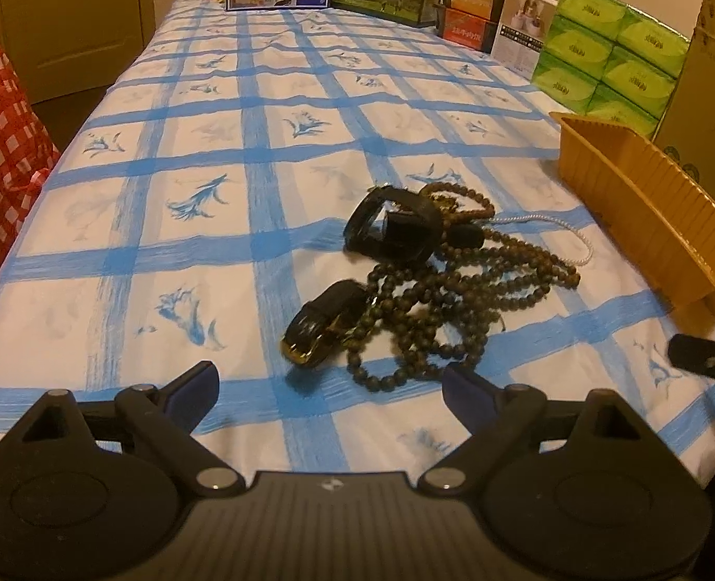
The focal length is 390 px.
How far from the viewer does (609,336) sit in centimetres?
25.6

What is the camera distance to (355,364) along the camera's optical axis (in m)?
0.212

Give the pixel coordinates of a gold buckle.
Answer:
[327,321]

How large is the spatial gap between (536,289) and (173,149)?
34.4 centimetres

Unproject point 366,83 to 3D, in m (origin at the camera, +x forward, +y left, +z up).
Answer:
(0.483, -0.016, 0.283)

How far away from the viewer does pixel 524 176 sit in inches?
15.19

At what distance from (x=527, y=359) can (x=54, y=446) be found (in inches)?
9.71

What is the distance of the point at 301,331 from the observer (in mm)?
182

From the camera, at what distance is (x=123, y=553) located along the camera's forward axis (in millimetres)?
38

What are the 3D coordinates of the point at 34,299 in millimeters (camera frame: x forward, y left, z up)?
(198, 218, -9)

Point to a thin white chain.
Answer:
(577,233)

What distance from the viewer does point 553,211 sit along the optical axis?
1.151ft

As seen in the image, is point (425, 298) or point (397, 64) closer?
point (425, 298)

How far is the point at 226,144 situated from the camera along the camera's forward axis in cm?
34.3

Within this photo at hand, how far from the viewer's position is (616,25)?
44.3 cm

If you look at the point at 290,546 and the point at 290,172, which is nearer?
the point at 290,546

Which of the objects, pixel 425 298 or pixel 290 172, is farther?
pixel 290 172

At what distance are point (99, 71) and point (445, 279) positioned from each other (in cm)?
205.6

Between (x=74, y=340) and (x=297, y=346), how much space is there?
14.2 centimetres
